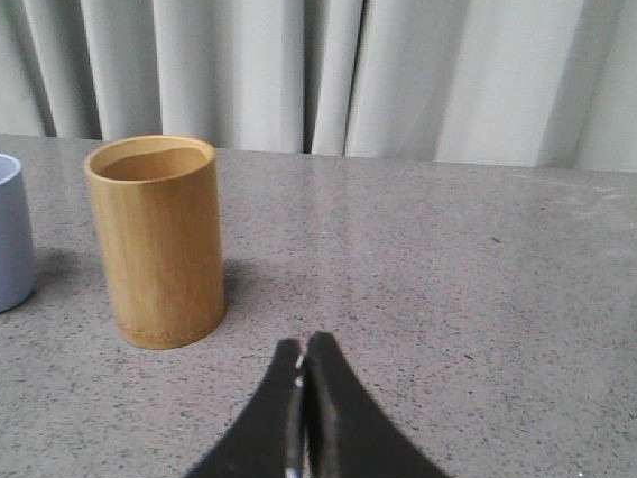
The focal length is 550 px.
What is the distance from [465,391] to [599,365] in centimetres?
10.0

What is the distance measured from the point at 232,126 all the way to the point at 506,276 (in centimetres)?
41.8

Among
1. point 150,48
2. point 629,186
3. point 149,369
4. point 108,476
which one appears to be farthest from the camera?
point 150,48

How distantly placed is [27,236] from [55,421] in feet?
0.494

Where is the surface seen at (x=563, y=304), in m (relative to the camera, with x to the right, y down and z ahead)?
(0.192, 0.051, 0.442)

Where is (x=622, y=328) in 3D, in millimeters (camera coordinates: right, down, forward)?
(224, 65, 418)

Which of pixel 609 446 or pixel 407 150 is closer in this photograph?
pixel 609 446

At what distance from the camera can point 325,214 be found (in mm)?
563

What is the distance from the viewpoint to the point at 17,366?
0.365 meters

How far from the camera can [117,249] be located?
0.346 metres

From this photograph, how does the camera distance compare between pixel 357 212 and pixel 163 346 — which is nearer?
pixel 163 346

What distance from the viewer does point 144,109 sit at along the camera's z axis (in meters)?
0.740

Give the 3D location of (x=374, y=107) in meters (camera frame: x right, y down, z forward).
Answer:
(0.067, -0.159, 0.668)

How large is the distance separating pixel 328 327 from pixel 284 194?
22.7 centimetres

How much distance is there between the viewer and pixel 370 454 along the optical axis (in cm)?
7.2

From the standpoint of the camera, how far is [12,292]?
40.8 centimetres

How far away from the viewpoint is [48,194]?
0.587 metres

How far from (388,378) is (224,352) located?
0.112 meters

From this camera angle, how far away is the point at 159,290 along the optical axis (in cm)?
35.5

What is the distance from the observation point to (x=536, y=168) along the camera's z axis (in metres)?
0.679

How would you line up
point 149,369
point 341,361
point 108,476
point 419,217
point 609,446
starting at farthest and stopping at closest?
point 419,217, point 149,369, point 609,446, point 108,476, point 341,361

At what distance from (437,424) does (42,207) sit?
445mm

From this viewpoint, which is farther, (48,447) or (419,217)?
(419,217)
